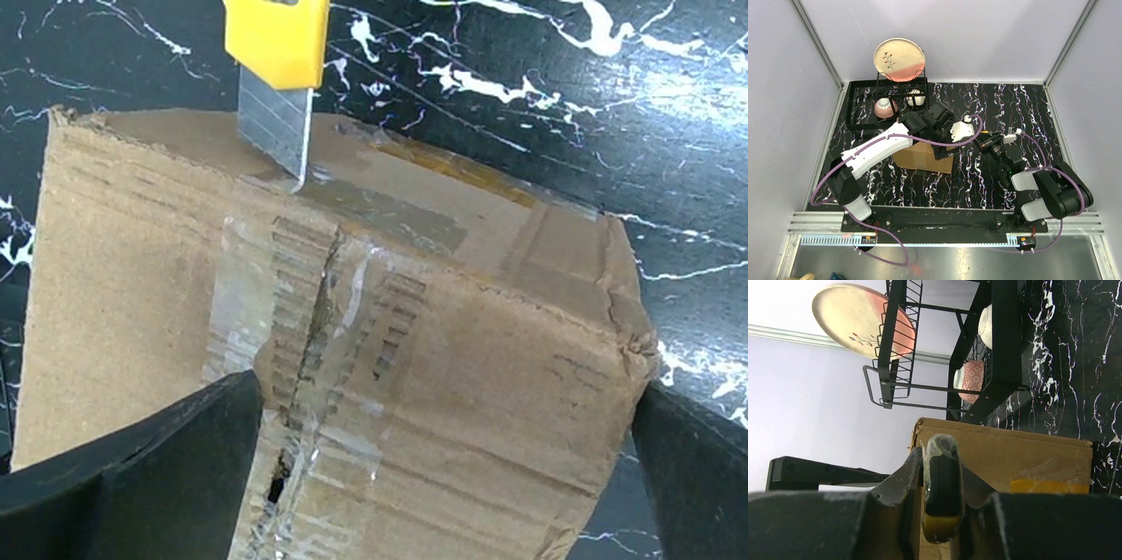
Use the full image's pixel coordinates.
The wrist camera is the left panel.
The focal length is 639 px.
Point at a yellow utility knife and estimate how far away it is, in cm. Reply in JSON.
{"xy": [280, 9], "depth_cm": 13.8}
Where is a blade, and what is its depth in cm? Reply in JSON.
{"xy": [277, 138], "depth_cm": 15.1}
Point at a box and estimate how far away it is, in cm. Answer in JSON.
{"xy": [422, 401], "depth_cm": 13.7}
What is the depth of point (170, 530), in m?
0.10
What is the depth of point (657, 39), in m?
0.28
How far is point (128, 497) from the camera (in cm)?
9.0
